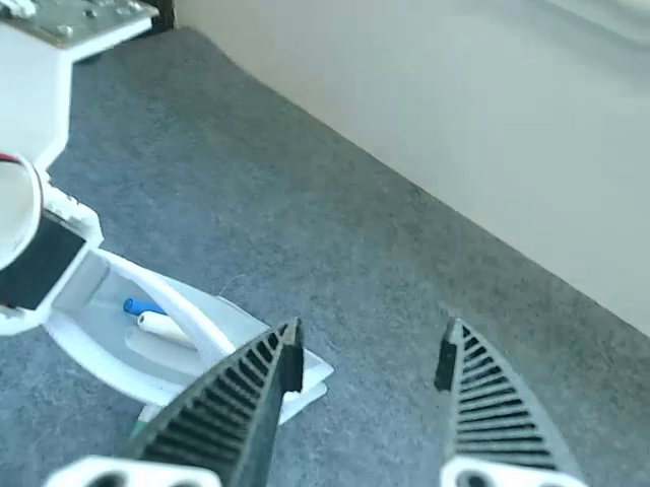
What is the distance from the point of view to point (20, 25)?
143 mm

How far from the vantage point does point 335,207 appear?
501 millimetres

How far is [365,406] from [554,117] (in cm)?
29.4

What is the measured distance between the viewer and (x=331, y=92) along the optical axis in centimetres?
54.7

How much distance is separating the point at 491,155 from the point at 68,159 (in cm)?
43.7

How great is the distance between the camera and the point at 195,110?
56.7cm

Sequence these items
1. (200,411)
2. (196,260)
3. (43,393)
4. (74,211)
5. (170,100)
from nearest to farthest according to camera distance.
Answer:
(200,411) < (74,211) < (43,393) < (196,260) < (170,100)

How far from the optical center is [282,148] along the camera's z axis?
0.547 metres

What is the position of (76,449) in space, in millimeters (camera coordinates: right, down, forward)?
(-180, 142, 316)

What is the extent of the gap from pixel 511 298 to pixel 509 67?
220 mm

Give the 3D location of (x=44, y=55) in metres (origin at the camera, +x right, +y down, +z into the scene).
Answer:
(-0.093, -0.060, 0.144)

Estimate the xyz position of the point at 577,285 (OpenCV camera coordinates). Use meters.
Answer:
(0.250, 0.044, 0.481)

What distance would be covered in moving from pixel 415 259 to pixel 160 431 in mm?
407

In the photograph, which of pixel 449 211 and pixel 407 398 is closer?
pixel 407 398

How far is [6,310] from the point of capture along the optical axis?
15.0 cm

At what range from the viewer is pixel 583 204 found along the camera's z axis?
0.429 m

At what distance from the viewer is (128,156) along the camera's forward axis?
1.639ft

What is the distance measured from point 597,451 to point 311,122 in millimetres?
462

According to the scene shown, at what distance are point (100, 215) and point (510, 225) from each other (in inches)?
16.41

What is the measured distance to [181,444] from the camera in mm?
82

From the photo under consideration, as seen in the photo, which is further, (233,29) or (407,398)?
(233,29)

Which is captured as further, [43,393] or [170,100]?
[170,100]

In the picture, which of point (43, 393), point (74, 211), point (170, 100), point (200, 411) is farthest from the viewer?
point (170, 100)
